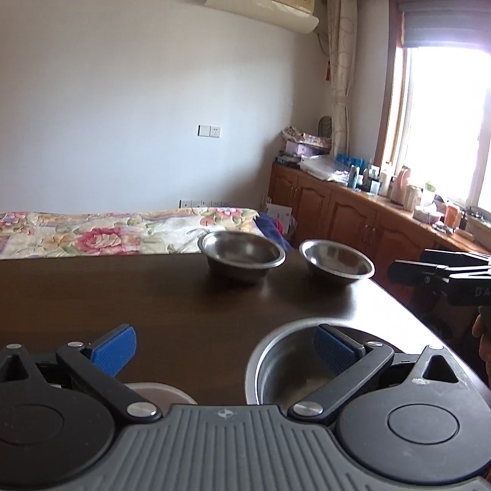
<question>Horizontally in the image, is the large steel bowl @ [283, 362] on the left or the right of the floral cover @ [17, 234]?
A: left
B: right</question>
<answer>B</answer>
<question>If the robot picked up the floral cover @ [17, 234] and carried it to the large steel bowl @ [283, 362], would that object end up farther from the camera or closer to it than where it started?
A: closer
B: farther</question>
<answer>A</answer>
<question>Looking at the frame, which way is the large steel bowl @ [283, 362] from the floral cover @ [17, 234], up or down?
A: down
B: up</question>
<answer>A</answer>
<question>Taking the floral cover @ [17, 234] as the fixed target, in which direction, right or left, must the smaller steel bowl @ [241, 264] travel within the frame?
A: right
B: left</question>
<answer>B</answer>
<question>Is the smaller steel bowl @ [241, 264] supposed to come closer to the camera or go farther from the camera to get to the floral cover @ [17, 234]?
A: farther
B: closer</question>
<answer>A</answer>
